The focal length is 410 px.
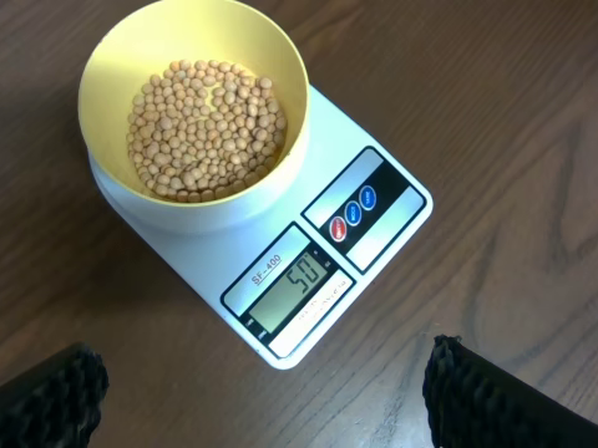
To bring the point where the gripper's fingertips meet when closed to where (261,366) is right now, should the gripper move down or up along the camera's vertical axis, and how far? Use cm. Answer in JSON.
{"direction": "down", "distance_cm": 5.7}

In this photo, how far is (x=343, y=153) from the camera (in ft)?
0.894

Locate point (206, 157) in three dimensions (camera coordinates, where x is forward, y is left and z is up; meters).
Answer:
(0.237, 0.055, 0.039)

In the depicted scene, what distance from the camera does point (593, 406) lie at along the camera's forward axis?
27.0 centimetres

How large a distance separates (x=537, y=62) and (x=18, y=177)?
400mm

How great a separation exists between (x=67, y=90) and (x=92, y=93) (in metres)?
0.108

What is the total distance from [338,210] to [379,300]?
0.066 m

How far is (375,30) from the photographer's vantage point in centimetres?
32.4

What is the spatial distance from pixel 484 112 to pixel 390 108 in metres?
0.071

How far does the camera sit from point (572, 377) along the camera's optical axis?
27.3cm

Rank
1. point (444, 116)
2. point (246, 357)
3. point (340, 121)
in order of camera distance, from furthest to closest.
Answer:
point (444, 116), point (340, 121), point (246, 357)

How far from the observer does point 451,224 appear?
29.0cm

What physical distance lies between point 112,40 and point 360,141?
162 millimetres

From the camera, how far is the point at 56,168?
0.901ft

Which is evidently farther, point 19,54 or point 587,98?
point 587,98

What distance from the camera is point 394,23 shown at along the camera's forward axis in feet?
1.074

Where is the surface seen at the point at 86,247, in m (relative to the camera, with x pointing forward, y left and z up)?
(0.263, 0.144, -0.016)

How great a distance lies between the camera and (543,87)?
32.4 centimetres

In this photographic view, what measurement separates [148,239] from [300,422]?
0.484 ft

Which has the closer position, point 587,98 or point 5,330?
point 5,330

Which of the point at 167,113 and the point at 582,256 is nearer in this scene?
the point at 167,113

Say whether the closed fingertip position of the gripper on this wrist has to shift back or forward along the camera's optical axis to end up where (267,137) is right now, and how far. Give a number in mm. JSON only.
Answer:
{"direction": "forward", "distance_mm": 144}

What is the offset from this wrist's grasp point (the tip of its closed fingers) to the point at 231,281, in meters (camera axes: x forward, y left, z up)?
(0.150, 0.033, -0.001)

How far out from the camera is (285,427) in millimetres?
249

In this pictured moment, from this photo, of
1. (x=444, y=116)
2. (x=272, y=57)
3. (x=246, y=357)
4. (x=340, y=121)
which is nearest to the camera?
(x=272, y=57)

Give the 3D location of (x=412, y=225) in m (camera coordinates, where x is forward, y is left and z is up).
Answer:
(0.274, -0.074, -0.001)

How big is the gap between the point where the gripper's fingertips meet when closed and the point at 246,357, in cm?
17.2
